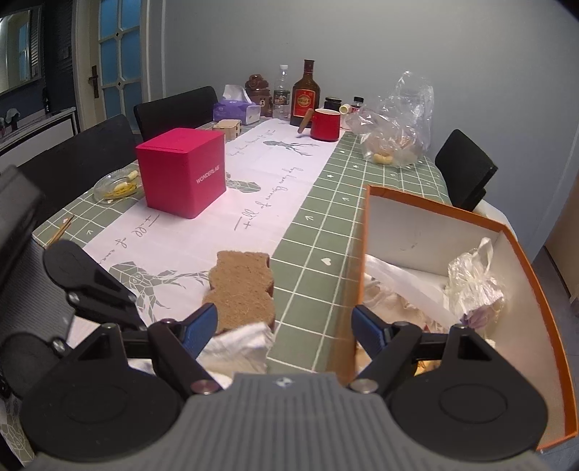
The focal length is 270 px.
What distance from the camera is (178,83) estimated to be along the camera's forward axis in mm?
1089

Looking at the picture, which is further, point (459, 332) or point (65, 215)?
point (65, 215)

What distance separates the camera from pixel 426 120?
72.3 cm

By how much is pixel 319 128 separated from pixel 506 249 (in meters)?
0.639

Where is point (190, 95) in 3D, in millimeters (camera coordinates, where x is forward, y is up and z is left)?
(840, 542, 344)

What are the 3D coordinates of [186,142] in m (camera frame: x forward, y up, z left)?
(0.391, 0.163, 0.155)

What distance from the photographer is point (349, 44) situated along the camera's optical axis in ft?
2.586

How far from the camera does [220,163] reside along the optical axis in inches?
17.95

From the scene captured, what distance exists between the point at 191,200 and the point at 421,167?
646 millimetres

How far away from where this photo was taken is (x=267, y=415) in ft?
0.141

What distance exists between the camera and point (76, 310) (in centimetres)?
13.9

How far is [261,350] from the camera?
0.191 m

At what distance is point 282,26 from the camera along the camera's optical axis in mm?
812

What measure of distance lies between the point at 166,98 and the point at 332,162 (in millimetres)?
596

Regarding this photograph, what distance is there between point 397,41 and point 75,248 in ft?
3.580

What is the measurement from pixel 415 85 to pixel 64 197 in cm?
110.9

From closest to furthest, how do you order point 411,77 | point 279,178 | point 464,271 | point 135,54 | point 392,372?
point 392,372
point 464,271
point 279,178
point 411,77
point 135,54

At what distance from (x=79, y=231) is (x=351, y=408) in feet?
1.676

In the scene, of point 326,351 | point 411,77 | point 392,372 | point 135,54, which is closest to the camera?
point 392,372

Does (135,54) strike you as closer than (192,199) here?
No

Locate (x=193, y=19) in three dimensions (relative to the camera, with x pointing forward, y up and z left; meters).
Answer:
(0.860, 1.019, 0.412)

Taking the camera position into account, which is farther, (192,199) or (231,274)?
(192,199)

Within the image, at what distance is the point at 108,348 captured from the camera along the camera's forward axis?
68 millimetres
